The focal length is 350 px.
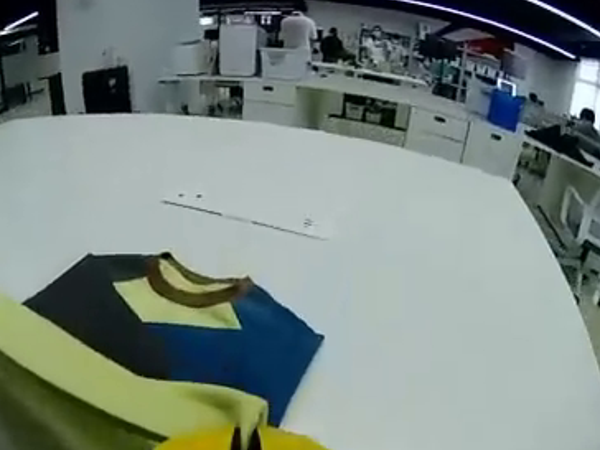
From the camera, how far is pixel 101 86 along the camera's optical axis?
232.4 centimetres

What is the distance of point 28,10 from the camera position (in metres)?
3.60

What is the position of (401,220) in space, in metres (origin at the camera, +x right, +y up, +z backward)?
(0.179, 0.011, -0.596)

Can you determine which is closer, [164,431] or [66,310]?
[164,431]

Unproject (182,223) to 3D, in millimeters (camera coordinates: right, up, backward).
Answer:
(-180, 4, -512)

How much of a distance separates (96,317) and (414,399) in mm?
337

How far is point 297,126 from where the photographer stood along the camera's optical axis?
2.46 meters

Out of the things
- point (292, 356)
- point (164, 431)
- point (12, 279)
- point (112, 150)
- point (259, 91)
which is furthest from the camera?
point (259, 91)

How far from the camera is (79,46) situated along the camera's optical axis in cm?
237.3

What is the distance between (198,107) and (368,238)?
2.84 meters

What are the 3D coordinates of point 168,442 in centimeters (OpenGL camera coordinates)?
(-3.7, -6.4, -8.2)

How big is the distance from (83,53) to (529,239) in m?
3.35

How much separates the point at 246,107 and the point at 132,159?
1.75m

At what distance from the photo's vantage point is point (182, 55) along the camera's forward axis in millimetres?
2350

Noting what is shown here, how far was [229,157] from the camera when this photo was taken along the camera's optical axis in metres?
0.79

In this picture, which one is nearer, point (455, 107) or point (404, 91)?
point (455, 107)

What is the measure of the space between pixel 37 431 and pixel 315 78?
8.991 ft

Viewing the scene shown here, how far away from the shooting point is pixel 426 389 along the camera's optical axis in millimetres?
294

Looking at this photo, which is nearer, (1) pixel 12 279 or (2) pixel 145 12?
(1) pixel 12 279

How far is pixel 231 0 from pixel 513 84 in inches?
194.32

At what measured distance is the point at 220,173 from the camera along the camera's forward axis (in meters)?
0.70

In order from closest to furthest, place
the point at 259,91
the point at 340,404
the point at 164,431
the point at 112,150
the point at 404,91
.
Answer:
the point at 164,431 < the point at 340,404 < the point at 112,150 < the point at 259,91 < the point at 404,91

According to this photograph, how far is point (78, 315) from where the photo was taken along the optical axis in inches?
12.33
